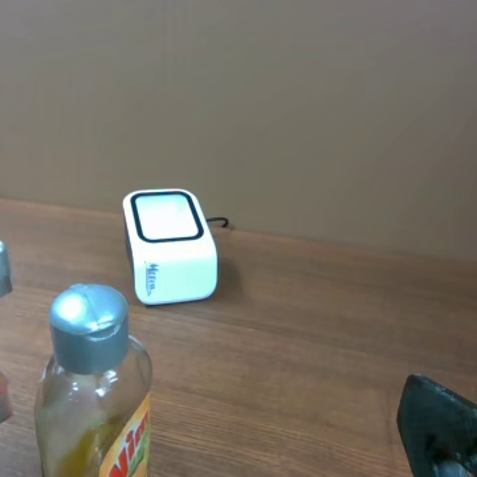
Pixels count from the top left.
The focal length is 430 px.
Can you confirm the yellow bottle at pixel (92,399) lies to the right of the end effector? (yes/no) no
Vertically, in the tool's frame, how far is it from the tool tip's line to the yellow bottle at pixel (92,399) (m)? down: 0.061 metres
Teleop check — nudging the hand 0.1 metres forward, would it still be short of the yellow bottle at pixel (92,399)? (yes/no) no
